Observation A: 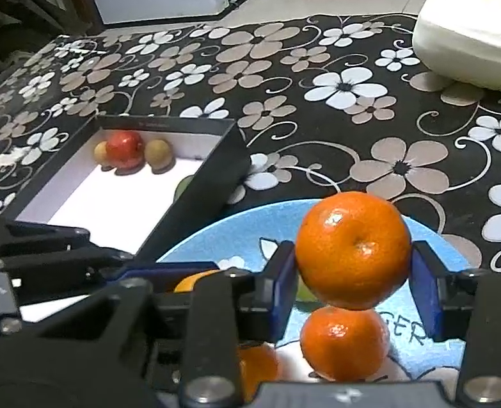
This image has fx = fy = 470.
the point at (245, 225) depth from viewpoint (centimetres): 28.7
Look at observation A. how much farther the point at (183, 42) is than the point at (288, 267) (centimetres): 49.5
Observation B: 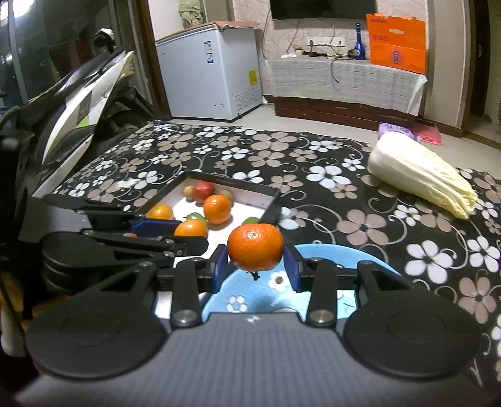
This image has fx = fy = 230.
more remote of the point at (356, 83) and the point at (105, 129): point at (356, 83)
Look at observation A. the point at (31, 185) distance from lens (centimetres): 38.9
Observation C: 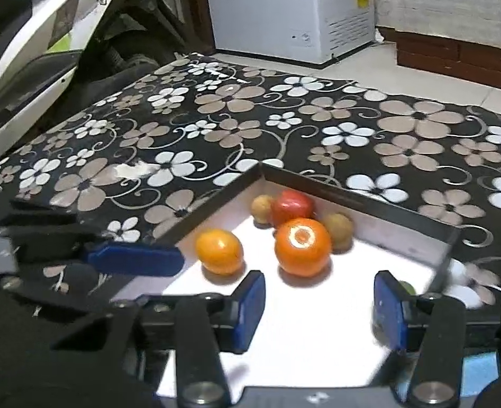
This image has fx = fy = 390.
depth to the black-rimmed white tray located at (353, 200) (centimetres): 27.5
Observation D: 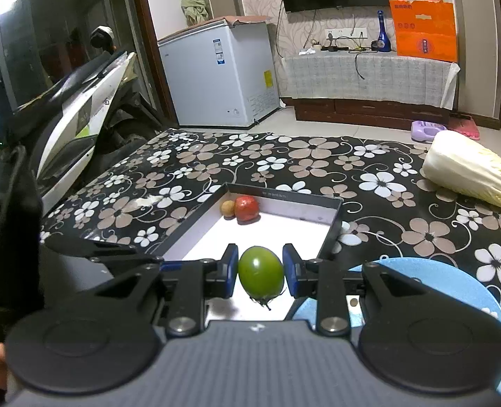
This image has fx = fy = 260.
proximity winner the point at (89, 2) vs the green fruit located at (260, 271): green fruit located at (260, 271)
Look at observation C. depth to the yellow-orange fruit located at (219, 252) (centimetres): 27.3
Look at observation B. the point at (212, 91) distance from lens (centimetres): 181.5
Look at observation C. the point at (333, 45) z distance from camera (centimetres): 181.0
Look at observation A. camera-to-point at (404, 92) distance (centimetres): 38.8
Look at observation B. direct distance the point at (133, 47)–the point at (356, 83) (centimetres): 214.7
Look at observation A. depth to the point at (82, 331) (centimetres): 8.3
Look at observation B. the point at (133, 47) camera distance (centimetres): 182.6
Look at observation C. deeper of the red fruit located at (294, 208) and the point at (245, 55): point at (245, 55)
